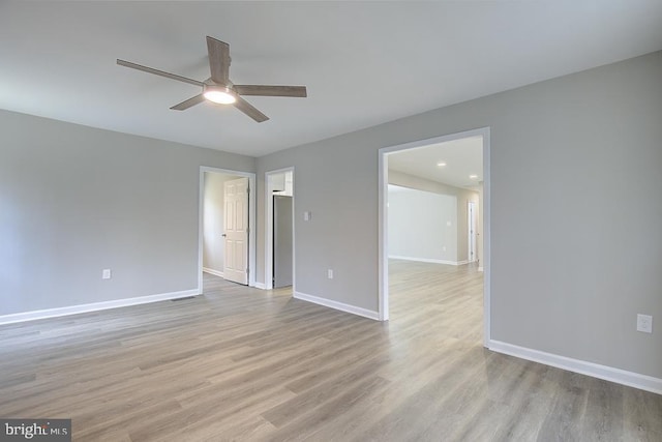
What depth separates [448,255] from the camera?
30.2ft

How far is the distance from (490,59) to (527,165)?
3.30 ft

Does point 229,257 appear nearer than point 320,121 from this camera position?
No

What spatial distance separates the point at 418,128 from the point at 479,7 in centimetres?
173

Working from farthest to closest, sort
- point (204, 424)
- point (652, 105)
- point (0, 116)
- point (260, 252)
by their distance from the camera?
point (260, 252)
point (0, 116)
point (652, 105)
point (204, 424)

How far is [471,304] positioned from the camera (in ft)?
14.7

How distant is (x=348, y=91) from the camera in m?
2.90

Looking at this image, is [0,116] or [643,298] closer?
[643,298]

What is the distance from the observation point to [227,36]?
2057 mm

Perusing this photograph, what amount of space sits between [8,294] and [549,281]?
5824 mm

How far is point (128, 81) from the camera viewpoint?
8.84ft

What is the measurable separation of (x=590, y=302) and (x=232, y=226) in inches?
227

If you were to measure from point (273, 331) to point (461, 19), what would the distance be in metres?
3.27

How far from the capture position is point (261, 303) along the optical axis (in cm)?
457

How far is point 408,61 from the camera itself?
2357mm

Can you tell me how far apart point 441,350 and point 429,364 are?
14.1 inches

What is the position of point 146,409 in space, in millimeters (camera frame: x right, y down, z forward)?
(-1209, 1233, 1959)

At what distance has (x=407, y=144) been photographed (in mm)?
3574

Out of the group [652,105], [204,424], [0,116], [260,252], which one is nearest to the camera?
[204,424]

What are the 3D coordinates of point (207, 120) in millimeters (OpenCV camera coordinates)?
(-1550, -1258, 3750)

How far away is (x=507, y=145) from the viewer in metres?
2.83

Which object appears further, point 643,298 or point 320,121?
point 320,121

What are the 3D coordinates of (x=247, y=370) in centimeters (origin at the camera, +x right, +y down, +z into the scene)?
(-69, 124, 249)
